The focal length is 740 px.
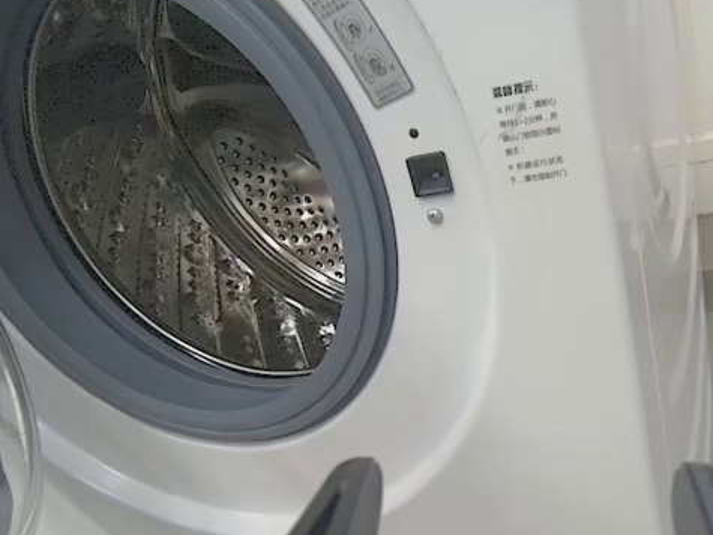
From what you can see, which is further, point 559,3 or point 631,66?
point 631,66

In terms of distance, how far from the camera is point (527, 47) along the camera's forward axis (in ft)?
1.05

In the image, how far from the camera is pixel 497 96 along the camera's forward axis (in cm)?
33.5

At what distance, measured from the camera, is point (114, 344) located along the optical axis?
578mm

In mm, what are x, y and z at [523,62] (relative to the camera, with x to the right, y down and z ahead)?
(71, -87, 324)

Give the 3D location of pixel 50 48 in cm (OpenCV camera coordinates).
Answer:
(-18.7, -13.4, 52.4)

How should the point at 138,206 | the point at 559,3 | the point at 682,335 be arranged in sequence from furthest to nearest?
the point at 138,206 → the point at 682,335 → the point at 559,3

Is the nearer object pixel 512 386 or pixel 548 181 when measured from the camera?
pixel 548 181

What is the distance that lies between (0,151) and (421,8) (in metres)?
0.32

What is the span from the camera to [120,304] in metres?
0.60

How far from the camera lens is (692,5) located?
0.99 metres

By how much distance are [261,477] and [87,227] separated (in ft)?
0.73

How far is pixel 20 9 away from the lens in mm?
463

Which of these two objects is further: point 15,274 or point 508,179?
point 15,274

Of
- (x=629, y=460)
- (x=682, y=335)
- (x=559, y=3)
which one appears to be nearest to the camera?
(x=559, y=3)

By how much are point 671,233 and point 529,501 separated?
0.22 metres

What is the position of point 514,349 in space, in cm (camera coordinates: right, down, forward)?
(8.2, 4.3, 38.7)

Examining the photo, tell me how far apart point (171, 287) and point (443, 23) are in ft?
1.20

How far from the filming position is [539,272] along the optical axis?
14.24 inches

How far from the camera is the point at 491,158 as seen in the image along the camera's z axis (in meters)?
0.35

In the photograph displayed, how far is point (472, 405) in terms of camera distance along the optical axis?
16.43 inches

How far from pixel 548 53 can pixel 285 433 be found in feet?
1.02

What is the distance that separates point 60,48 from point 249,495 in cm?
32.2
